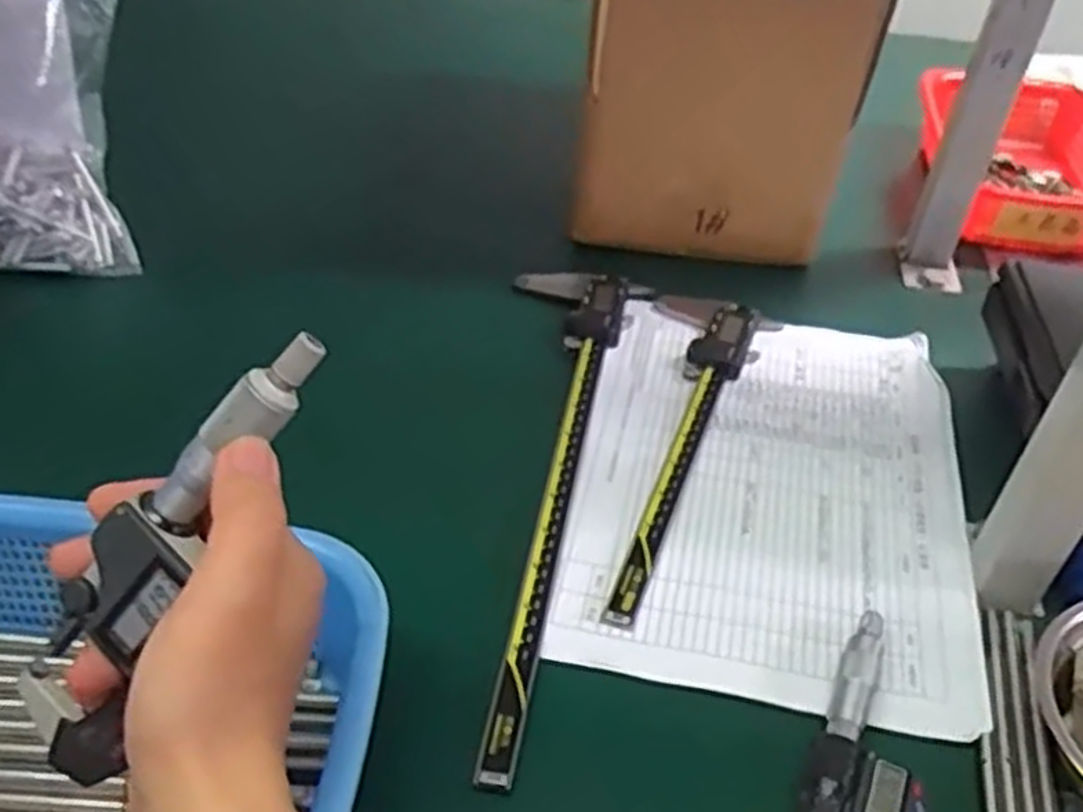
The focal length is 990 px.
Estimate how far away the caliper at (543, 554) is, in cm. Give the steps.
Edge pixels: (579, 277), (511, 789)
Physical size ≈ 28.6 cm
Size in the image = √((579 − 511)² + (789 − 277)²) = 516 px
Depth = focal length × physical size ÷ size in the image = 990 × 28.6 ÷ 516 = 54.9 cm
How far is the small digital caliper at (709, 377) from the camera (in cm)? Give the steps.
Edge pixels: (742, 305), (603, 622)
Physical size ≈ 20.1 cm
Size in the image = √((742 − 603)² + (622 − 305)²) = 346 px
Depth = focal length × physical size ÷ size in the image = 990 × 20.1 ÷ 346 = 57.5 cm
